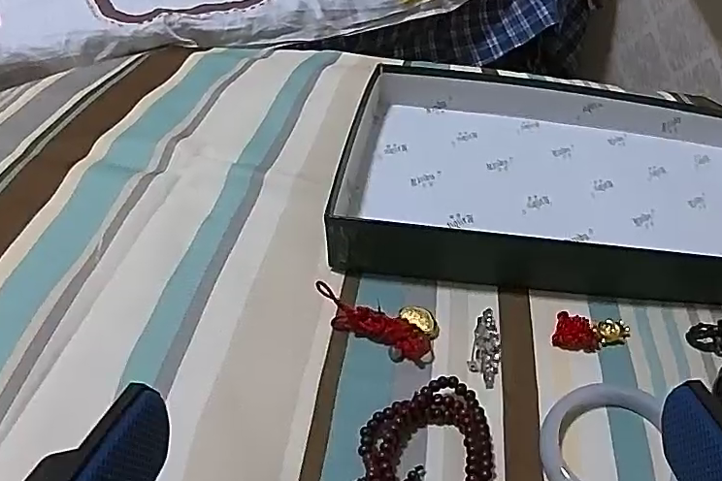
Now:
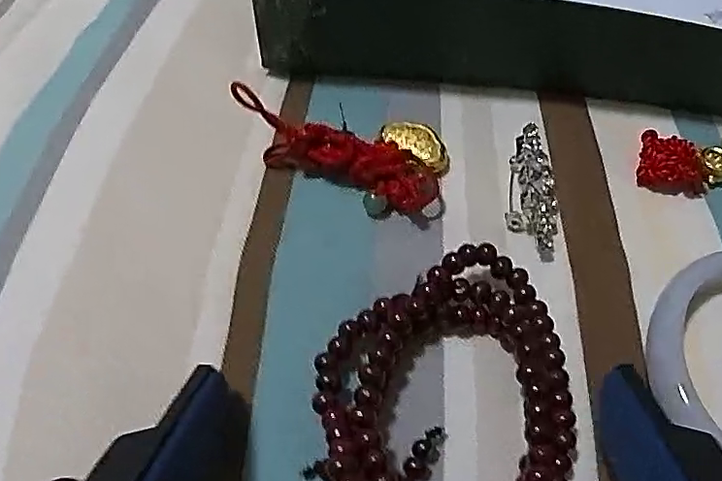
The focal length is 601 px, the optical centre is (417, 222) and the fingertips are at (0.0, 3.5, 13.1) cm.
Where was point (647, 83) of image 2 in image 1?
[574, 280]
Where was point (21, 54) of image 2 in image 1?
[157, 237]
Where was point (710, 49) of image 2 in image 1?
[622, 260]
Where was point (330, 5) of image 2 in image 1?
[374, 234]
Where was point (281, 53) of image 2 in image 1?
[342, 259]
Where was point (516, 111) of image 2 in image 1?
[483, 299]
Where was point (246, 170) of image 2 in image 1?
[320, 331]
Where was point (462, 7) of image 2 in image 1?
[456, 239]
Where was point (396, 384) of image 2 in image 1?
[401, 445]
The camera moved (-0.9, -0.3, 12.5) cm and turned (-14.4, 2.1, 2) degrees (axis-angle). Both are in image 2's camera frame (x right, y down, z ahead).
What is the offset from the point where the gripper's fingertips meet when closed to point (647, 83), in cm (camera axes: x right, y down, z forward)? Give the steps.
In image 1: (574, 280)
Lens distortion: too large to triangulate
Depth by eye ≈ 18.9 cm
Right of the camera ≈ 7.8 cm
Down from the camera ≈ -4.7 cm
Offset = (right, down, depth) - fingertips = (7.8, -4.7, 18.9) - (0.0, 3.5, 13.1) = (7.8, -8.2, 5.8) cm
Between the fingers? no
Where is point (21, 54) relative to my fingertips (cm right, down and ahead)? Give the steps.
In image 1: (157, 237)
Lens distortion: too large to triangulate
Depth by eye ≈ 19.2 cm
Right of the camera ≈ -15.6 cm
Down from the camera ≈ -6.6 cm
Offset = (right, down, depth) - fingertips = (-15.6, -6.6, 19.2) - (0.0, 3.5, 13.1) = (-15.6, -10.1, 6.1) cm
Between the fingers? no
